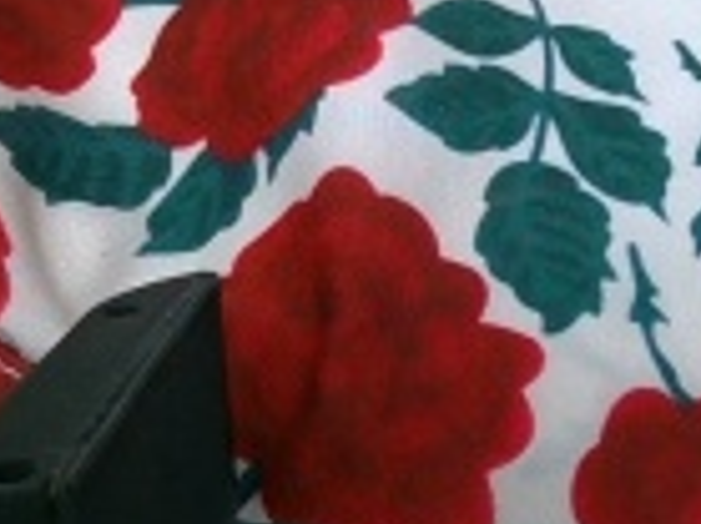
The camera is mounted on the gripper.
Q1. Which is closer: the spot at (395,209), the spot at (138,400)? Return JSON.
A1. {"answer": "spot at (138,400)"}

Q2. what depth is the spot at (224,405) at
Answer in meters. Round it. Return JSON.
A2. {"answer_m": 0.09}

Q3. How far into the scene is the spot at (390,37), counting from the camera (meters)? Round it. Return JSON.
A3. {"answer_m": 0.12}

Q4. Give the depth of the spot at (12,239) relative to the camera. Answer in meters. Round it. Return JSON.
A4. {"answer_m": 0.11}

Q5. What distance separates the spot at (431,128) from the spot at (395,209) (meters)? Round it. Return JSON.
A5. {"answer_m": 0.01}

